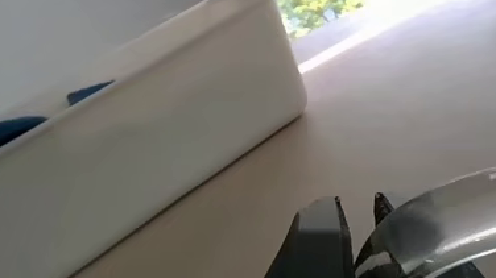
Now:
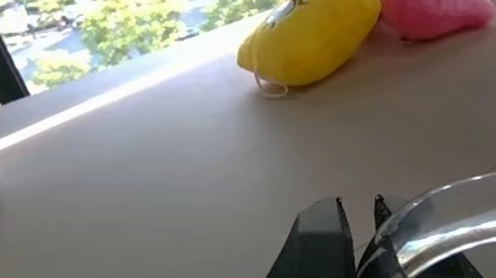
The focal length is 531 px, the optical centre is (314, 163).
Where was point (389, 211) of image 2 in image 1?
on the gripper
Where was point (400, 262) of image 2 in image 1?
on the gripper
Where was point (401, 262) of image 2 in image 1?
on the gripper
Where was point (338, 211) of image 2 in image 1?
on the gripper
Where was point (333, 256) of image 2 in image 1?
on the gripper
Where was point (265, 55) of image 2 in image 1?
out of view
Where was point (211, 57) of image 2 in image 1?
out of view
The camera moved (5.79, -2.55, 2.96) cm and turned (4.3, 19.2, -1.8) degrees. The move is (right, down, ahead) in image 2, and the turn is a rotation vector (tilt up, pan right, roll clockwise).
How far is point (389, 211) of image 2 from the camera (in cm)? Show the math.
Same point in image 1: it moves with the camera, so can't triangulate
Estimated depth ≈ 8.4 cm
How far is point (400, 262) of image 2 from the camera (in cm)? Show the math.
Same point in image 1: it moves with the camera, so can't triangulate
Estimated depth ≈ 7.3 cm
